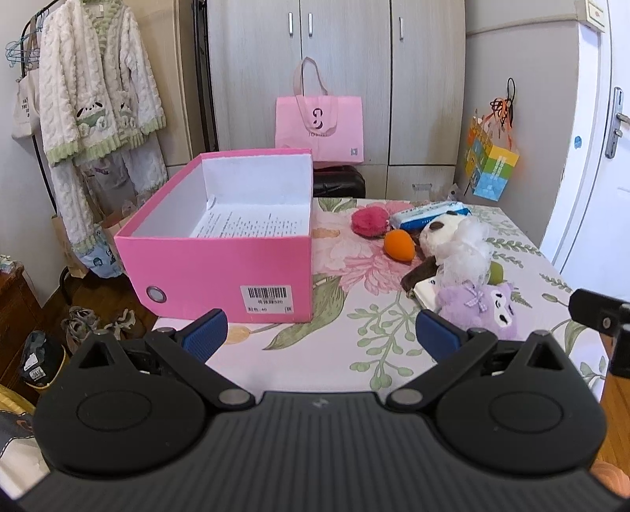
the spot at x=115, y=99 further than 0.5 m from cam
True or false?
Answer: True.
